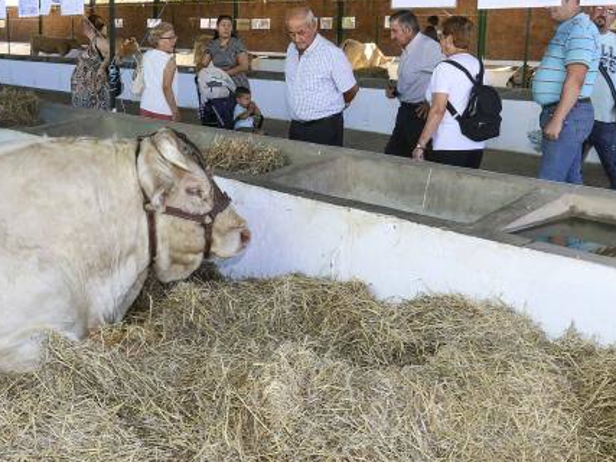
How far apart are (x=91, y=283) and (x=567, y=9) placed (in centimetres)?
358

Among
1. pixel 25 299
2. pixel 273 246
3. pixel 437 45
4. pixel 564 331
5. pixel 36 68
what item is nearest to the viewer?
pixel 25 299

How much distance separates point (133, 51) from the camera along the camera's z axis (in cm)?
1596

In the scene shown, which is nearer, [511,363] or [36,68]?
[511,363]

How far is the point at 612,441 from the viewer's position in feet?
7.96

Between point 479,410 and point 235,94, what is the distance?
538 cm

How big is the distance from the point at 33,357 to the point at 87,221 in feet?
1.77

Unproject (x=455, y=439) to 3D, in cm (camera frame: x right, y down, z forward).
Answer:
(42, 60, 228)

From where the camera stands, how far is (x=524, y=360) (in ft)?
9.00

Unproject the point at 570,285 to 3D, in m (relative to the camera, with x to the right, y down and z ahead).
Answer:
(1.03, 0.21, 3.08)

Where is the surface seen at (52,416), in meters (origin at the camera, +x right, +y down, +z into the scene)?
(-0.72, 0.52, 2.10)

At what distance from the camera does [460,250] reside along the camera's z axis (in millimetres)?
3359

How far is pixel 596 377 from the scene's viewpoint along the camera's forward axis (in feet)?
8.94

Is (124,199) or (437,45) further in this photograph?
(437,45)

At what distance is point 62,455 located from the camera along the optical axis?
1936 mm

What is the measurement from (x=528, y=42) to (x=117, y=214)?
14.7 metres

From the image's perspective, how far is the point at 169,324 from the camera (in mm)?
2968

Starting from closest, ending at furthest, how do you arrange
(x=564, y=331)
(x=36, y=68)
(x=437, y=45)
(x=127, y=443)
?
(x=127, y=443), (x=564, y=331), (x=437, y=45), (x=36, y=68)

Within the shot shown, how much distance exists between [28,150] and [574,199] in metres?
2.74

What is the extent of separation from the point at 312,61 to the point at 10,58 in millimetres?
13146

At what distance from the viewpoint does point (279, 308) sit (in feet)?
10.4

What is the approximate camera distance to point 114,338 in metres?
2.70
